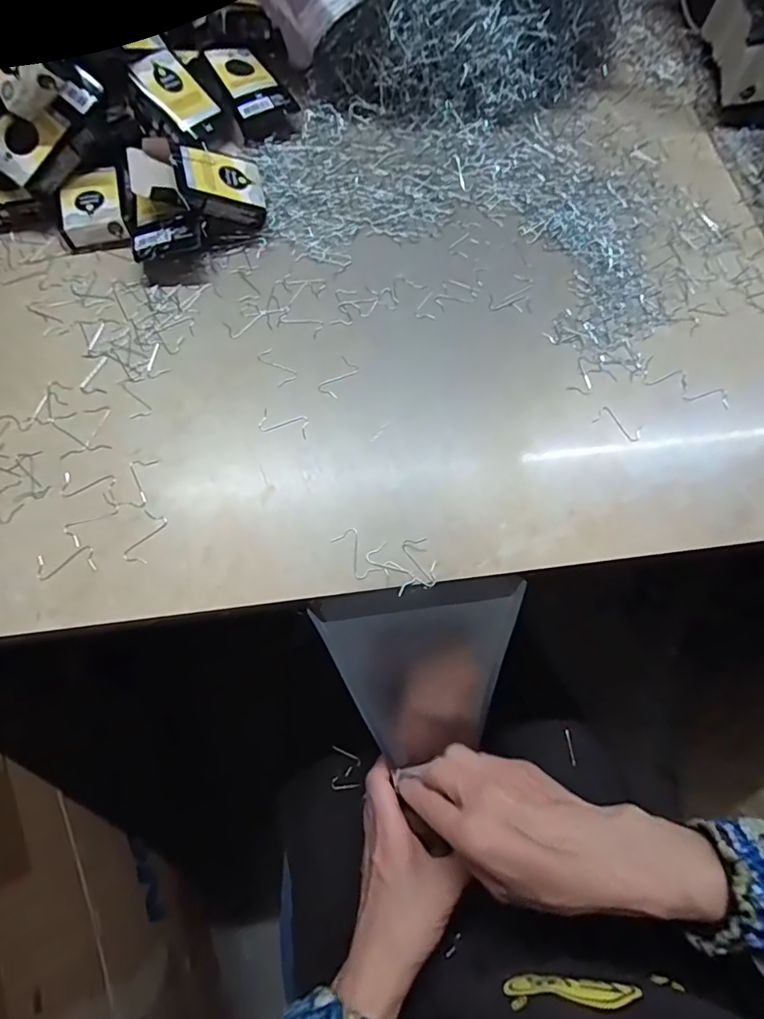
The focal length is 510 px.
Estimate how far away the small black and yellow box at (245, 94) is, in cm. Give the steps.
Edges: (233, 46), (281, 138)
Physical span ≈ 9.5 cm
Span in the image = √((281 − 233)² + (138 − 46)²) = 104 px
Distance from the camera = focal length × physical span / span in the image = 510 × 9.5 / 104 = 46.6 cm
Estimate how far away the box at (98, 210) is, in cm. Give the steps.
Edges: (83, 174), (98, 250)
Physical span ≈ 6.5 cm
Span in the image = √((98 − 83)² + (250 − 174)²) = 77 px
Distance from the camera = focal length × physical span / span in the image = 510 × 6.5 / 77 = 43.1 cm
